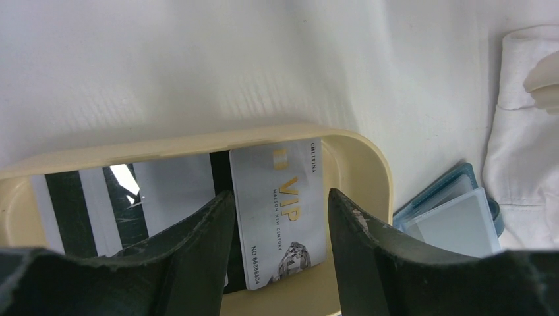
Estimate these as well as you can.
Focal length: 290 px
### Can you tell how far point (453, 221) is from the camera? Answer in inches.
8.0 inches

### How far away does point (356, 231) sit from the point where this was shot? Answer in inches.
3.5 inches

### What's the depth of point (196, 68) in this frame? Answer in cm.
14.3 centimeters

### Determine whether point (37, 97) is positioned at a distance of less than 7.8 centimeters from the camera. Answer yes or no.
No

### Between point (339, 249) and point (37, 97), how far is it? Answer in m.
0.145 meters

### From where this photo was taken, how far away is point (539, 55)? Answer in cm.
19.8 centimeters

